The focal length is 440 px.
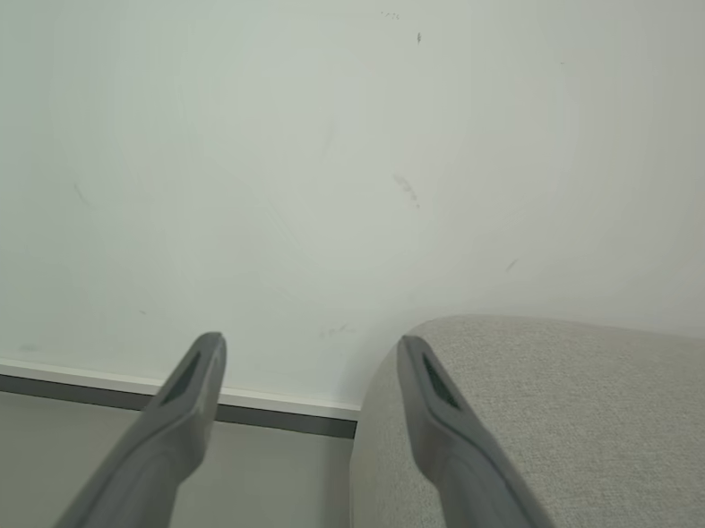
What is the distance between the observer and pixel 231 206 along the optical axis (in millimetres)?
576

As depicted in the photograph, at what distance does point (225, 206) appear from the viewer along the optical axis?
576mm

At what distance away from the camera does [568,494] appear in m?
0.26

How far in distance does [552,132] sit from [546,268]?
0.17 m

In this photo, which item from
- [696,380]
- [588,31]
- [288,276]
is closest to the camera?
[696,380]

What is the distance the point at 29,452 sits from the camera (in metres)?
0.59

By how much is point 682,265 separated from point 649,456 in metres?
0.41

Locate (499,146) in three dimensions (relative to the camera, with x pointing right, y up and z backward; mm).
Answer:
(171, 137, -550)

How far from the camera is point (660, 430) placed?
31.0 centimetres

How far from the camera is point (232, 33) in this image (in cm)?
50.3

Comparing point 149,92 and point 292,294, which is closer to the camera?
point 149,92

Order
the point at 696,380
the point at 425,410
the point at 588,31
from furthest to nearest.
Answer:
the point at 588,31 → the point at 696,380 → the point at 425,410

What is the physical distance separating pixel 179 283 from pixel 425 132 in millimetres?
388

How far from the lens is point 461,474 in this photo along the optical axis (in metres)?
0.07

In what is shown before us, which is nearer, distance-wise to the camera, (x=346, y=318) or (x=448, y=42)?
(x=448, y=42)

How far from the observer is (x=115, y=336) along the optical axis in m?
0.66

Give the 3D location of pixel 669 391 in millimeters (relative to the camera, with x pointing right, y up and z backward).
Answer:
(251, -101, -351)

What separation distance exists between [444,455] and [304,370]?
2.047 ft

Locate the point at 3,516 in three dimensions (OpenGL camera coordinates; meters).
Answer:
(-0.459, -0.330, -0.494)

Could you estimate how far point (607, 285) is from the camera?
0.62m

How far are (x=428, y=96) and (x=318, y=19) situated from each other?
0.477 feet

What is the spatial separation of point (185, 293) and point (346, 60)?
37.3 cm

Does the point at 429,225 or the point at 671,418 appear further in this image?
the point at 429,225
